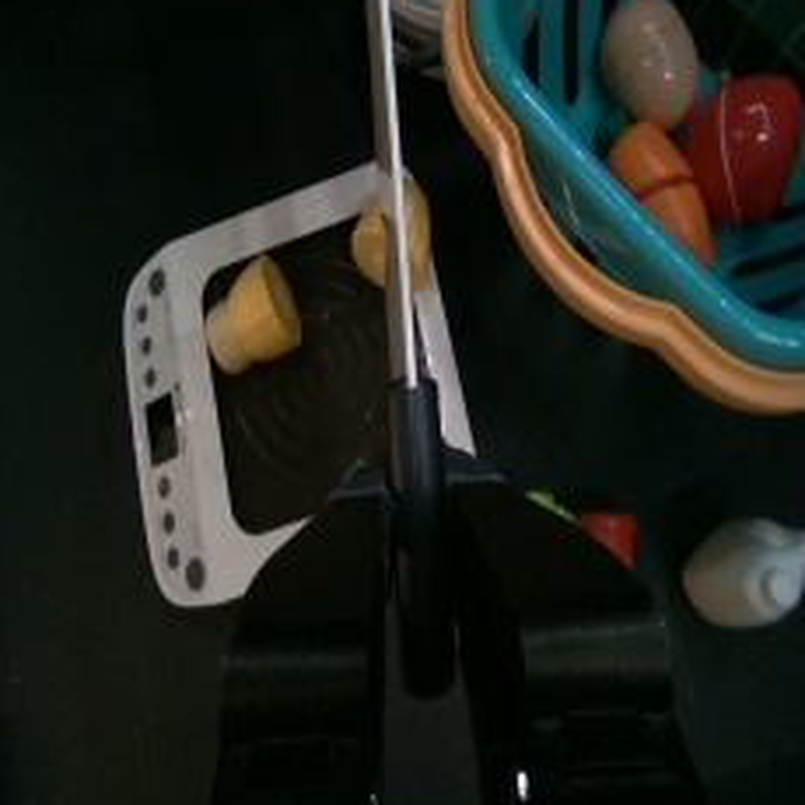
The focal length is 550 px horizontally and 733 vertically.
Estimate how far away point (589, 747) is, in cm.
7.0
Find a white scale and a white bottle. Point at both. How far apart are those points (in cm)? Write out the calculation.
White scale: at (201, 554), depth ≈ 29.0 cm
White bottle: at (750, 572), depth ≈ 23.6 cm
Difference in the image plane ≈ 25.6 cm
Depth difference = 29.0 − 23.6 = 5.4 cm
Distance = √(difference in the image plane² + depth difference²) = √(25.6² + 5.4²) = 26.2 cm
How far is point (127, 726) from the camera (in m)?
0.31
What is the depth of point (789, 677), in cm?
27.9
